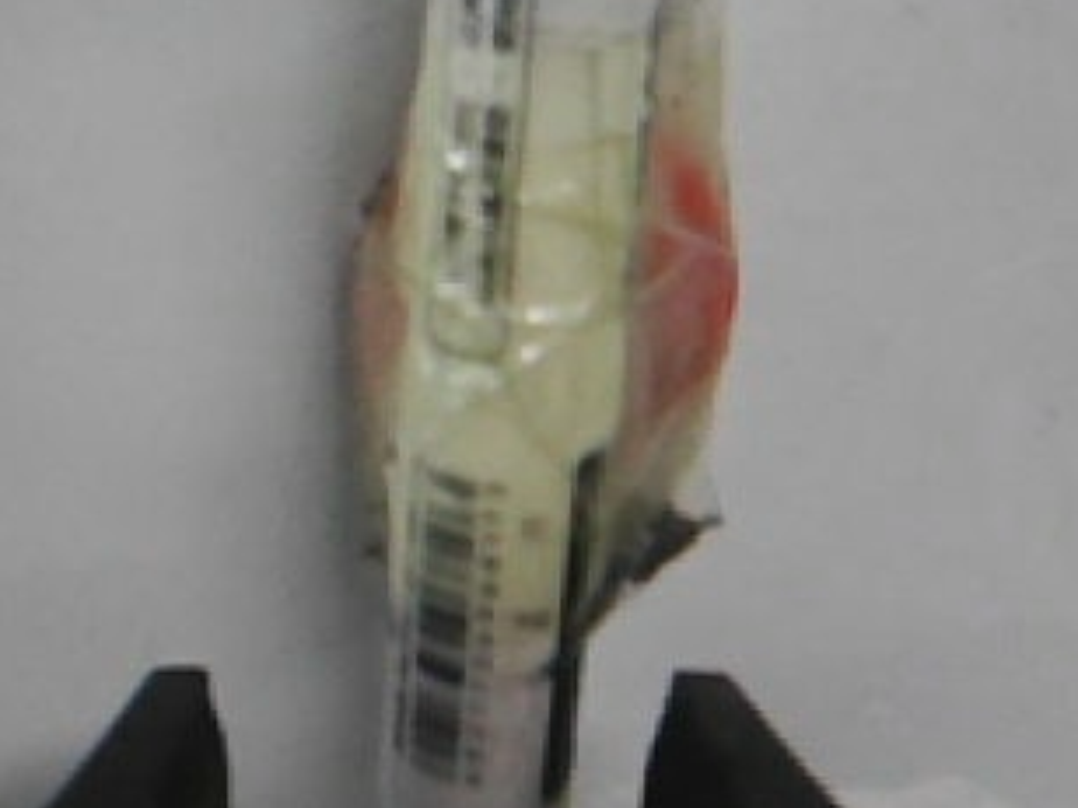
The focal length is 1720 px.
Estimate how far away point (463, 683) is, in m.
0.124
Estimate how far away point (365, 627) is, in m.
0.147
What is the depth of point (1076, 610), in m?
0.154
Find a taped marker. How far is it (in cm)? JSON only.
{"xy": [526, 239], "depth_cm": 11.3}
